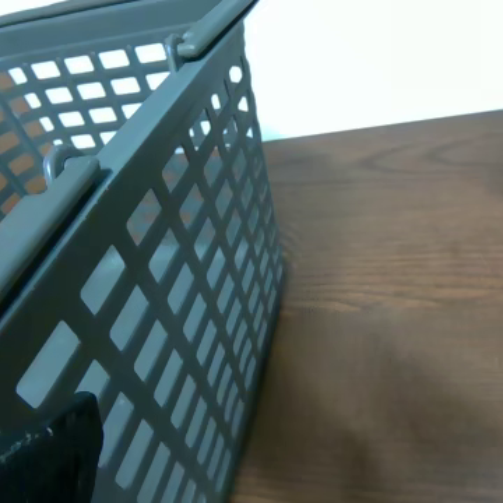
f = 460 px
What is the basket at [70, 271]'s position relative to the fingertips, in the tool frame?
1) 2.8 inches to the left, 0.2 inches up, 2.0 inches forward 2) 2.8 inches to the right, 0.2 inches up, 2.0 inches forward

1) 2.8 inches to the left, 0.2 inches up, 2.0 inches forward

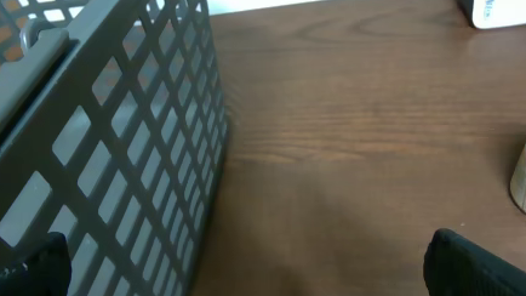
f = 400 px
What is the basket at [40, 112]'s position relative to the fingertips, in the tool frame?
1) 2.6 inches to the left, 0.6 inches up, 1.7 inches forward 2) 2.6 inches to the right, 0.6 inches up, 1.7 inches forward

1) 2.6 inches to the left, 0.6 inches up, 1.7 inches forward

